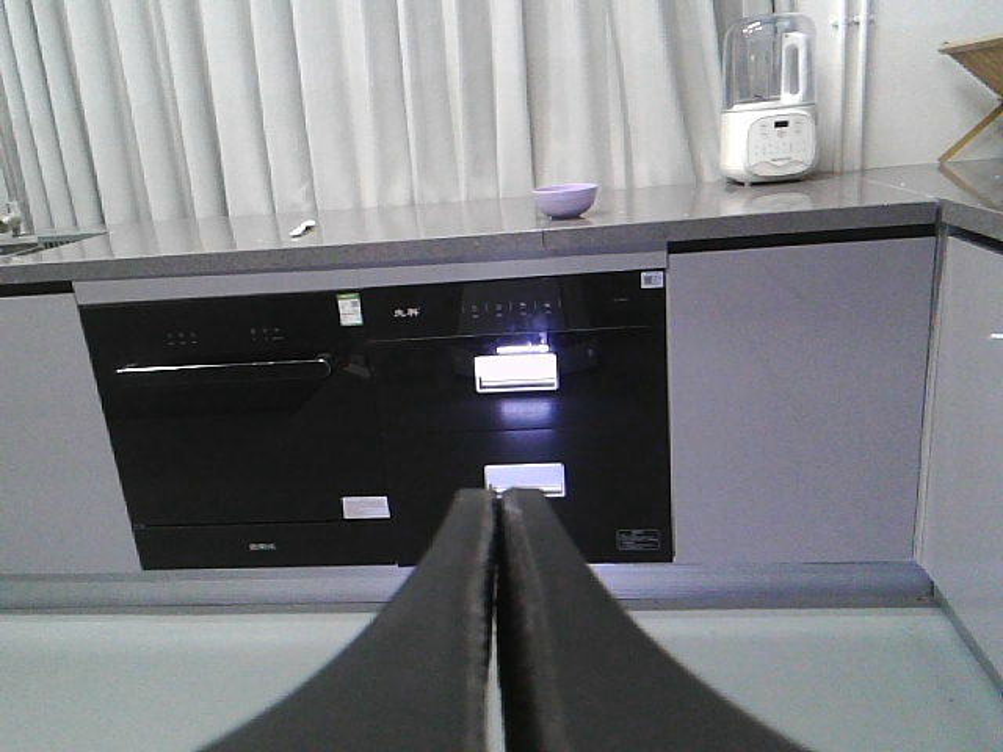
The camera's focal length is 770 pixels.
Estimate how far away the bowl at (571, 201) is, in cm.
147.2
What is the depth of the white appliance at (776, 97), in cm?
183.9
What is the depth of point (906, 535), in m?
1.536
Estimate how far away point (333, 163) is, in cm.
208.1
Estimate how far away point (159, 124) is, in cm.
214.2
